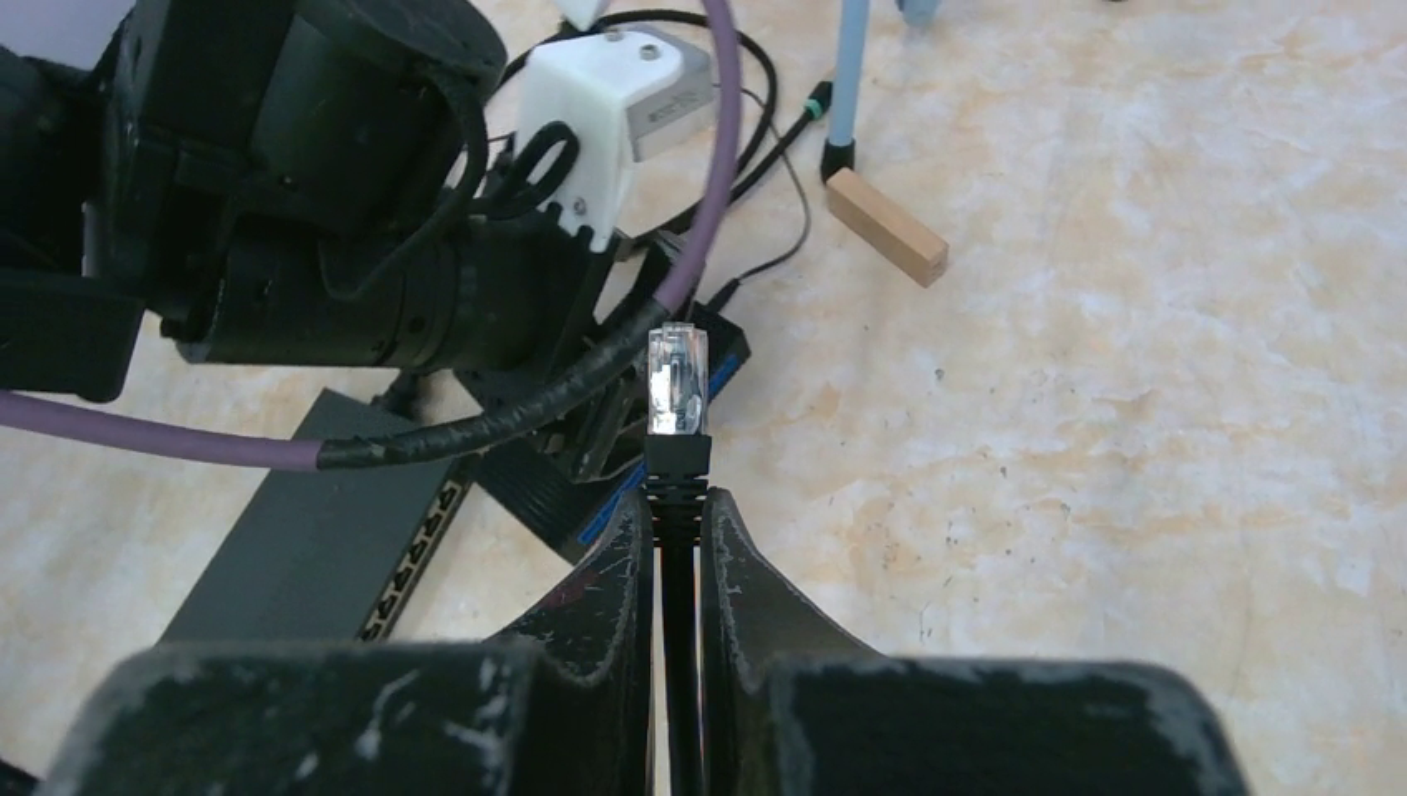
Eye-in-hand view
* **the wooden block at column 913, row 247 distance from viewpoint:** 36 centimeters.
